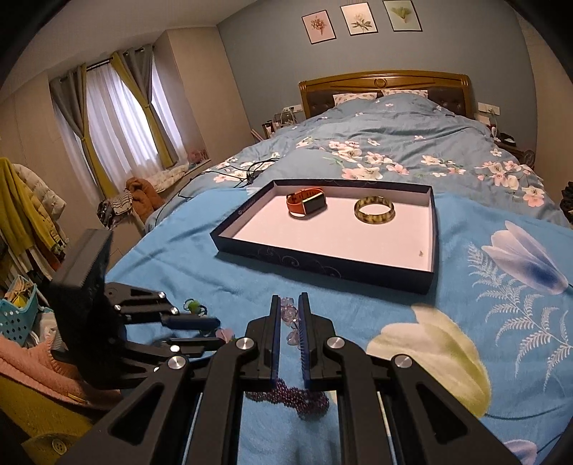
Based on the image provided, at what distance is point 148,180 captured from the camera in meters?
1.930

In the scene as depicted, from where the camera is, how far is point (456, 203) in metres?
0.262

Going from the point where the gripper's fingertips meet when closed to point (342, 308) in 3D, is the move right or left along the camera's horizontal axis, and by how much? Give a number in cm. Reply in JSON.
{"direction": "right", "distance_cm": 5.2}

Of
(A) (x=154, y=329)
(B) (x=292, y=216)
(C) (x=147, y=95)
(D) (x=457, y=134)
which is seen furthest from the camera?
(C) (x=147, y=95)

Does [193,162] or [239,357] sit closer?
[239,357]

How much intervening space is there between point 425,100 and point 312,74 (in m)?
1.260

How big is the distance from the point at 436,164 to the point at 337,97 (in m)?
1.640

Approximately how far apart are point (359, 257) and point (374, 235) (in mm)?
45

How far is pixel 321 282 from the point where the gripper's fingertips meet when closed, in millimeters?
113

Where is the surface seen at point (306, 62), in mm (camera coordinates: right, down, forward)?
(208, -2044, 1770)

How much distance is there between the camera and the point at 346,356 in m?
0.071

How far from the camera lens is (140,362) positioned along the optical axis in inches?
5.32

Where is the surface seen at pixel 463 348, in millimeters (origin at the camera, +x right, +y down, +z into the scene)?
(150, 86, 127)

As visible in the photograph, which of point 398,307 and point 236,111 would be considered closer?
point 398,307

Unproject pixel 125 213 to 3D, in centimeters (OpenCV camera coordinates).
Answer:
(-153.4, -32.3, 165.4)

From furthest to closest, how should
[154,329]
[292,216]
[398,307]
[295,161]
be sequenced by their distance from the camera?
[295,161]
[292,216]
[154,329]
[398,307]

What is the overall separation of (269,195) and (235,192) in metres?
0.128

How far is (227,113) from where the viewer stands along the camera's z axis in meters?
2.384

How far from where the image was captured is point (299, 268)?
0.842 feet

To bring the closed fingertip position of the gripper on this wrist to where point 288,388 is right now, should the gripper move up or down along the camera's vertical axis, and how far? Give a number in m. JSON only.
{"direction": "down", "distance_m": 0.079}

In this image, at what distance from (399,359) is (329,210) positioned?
297 mm

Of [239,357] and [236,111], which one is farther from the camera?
[236,111]

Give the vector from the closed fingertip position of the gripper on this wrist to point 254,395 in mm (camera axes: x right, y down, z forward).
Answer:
(-29, 88, 25)

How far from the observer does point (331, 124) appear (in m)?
1.044

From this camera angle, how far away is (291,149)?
0.826 metres

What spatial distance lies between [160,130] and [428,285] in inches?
111.57

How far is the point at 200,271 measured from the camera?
30.6 centimetres
